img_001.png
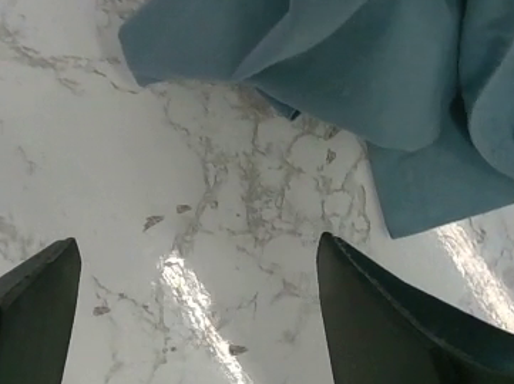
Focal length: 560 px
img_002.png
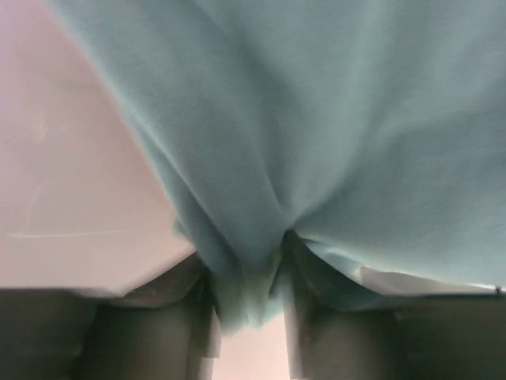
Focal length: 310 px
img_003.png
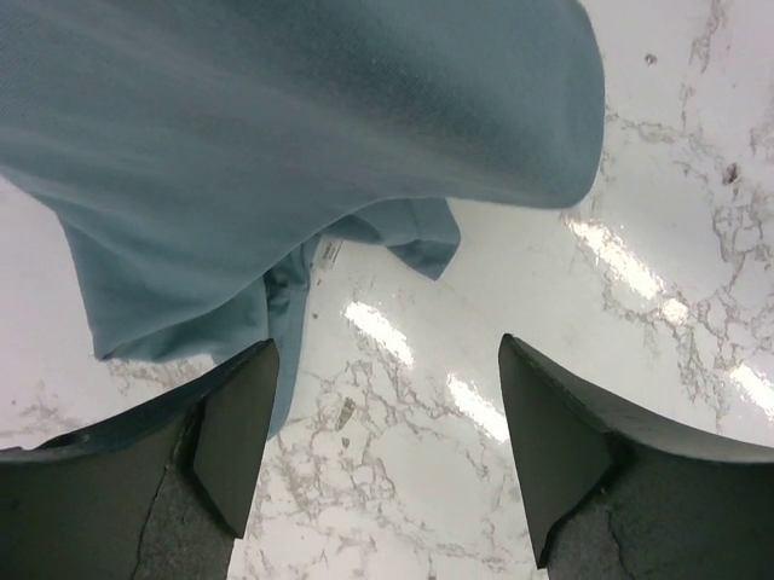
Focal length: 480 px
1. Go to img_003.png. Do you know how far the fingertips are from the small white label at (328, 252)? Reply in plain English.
My estimate: 15.9 cm.
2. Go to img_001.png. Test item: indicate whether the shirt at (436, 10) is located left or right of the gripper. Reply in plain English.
Should be right.
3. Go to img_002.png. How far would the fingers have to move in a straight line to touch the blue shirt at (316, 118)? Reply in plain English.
About 5.9 cm straight-line.
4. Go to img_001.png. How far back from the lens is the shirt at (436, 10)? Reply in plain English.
The camera is 25.1 cm from the shirt at (436, 10).
